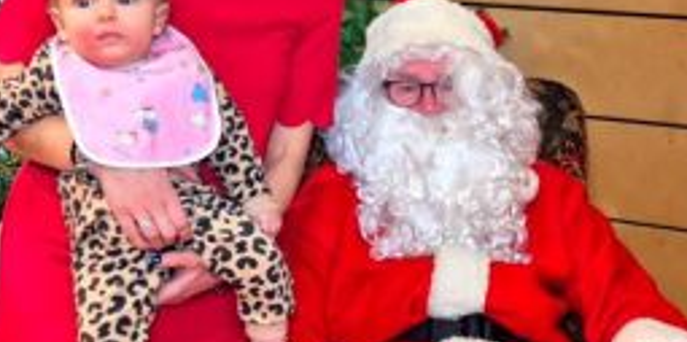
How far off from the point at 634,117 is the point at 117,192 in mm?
1866

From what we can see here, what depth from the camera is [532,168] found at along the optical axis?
2.19 meters

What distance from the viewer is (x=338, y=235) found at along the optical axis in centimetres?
210

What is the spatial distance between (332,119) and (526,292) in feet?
1.54

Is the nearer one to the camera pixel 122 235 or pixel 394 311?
pixel 122 235

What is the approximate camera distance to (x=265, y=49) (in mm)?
1960

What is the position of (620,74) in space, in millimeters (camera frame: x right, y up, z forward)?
(782, 276, 3182)

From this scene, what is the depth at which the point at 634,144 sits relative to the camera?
10.5 feet

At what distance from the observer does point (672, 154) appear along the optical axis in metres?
3.14

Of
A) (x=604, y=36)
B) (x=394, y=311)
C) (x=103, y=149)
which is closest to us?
(x=103, y=149)

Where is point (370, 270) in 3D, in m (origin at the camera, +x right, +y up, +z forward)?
(0.05, -0.18, 2.08)

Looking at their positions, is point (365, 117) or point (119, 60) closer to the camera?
point (119, 60)

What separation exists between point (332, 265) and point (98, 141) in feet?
1.74

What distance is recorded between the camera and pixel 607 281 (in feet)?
6.62

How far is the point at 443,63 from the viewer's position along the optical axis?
7.00 feet

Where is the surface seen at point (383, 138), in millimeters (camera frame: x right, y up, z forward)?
(75, 58, 2095)

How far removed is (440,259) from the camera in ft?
6.82

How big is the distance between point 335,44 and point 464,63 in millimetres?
262

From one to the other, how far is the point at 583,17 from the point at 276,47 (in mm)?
1497

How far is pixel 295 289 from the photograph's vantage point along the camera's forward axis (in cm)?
201

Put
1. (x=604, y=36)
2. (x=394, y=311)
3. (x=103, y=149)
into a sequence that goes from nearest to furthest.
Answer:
(x=103, y=149) → (x=394, y=311) → (x=604, y=36)

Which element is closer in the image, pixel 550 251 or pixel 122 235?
pixel 122 235

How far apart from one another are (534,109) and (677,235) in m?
1.18
